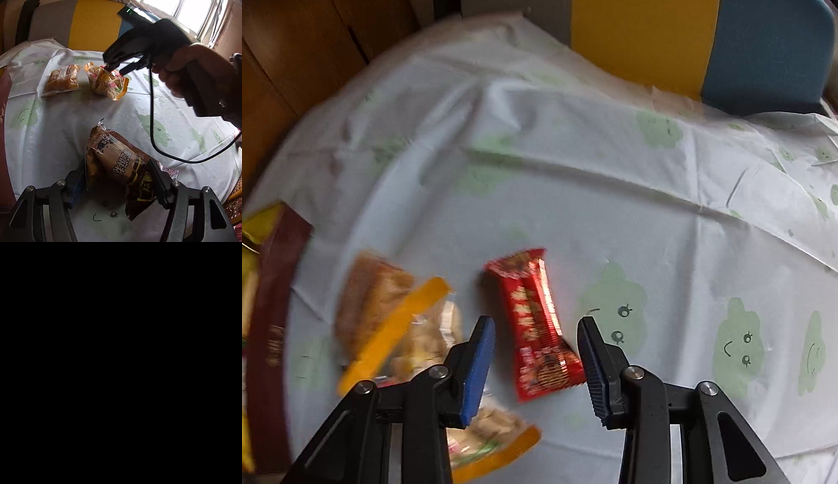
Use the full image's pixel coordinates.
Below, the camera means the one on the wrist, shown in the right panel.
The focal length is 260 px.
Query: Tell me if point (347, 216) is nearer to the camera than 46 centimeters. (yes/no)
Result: Yes.
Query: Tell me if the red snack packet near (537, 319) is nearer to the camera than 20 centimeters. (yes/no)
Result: Yes.
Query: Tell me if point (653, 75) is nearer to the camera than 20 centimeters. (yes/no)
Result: No.
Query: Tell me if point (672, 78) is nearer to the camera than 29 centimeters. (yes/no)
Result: No.
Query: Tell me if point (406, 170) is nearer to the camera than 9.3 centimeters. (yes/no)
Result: No.
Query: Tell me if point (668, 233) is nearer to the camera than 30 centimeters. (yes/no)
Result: Yes.
